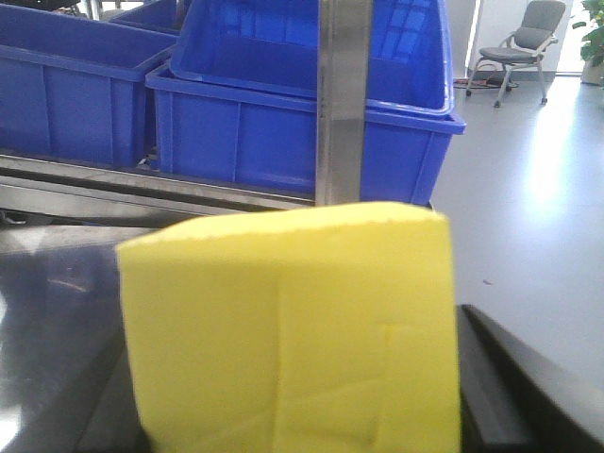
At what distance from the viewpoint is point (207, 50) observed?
0.975 m

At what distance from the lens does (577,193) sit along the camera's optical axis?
266.4 cm

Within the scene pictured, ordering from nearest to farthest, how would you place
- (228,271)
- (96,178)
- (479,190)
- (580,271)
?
(228,271)
(96,178)
(580,271)
(479,190)

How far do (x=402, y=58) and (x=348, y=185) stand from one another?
0.515m

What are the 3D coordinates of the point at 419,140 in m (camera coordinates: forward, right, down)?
(0.712, 0.178, -0.107)

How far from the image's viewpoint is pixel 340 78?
59.2 cm

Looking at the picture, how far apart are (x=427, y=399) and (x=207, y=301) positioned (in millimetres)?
42

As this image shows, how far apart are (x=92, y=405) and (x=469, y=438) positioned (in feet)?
0.215

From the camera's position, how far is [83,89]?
2.334 feet

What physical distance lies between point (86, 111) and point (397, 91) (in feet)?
2.053

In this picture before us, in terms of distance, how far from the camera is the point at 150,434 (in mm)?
80

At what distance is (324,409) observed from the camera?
0.267 ft

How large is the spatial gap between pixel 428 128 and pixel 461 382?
2.089 feet

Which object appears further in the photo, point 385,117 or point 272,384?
point 385,117

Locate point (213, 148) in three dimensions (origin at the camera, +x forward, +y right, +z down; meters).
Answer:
(0.728, -0.138, -0.096)

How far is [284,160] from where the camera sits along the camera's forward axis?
0.733 m

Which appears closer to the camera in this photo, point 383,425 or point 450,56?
point 383,425

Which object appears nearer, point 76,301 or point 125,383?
point 125,383

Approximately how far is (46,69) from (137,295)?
0.745 meters

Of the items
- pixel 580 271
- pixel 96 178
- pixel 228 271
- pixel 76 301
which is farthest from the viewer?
pixel 580 271

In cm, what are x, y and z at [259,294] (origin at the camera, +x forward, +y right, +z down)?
(7.7, -0.7, 1.4)

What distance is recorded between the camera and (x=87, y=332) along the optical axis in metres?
0.510

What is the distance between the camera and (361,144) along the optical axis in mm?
642
